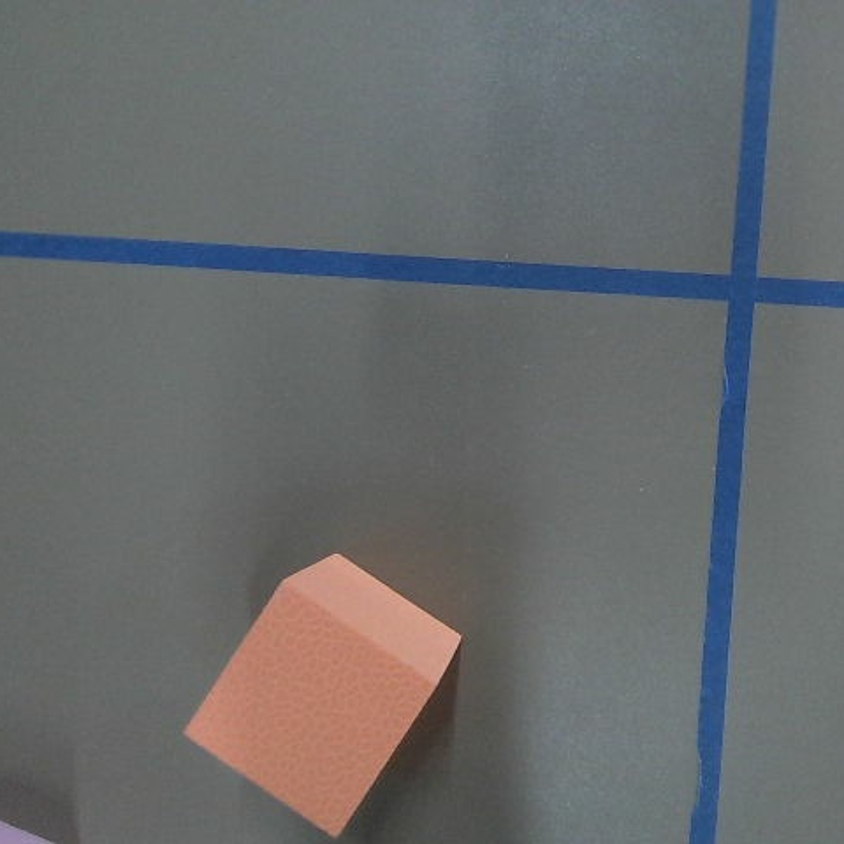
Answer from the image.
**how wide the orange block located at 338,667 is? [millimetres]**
59 millimetres wide.

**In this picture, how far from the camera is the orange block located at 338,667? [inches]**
Maybe 10 inches.

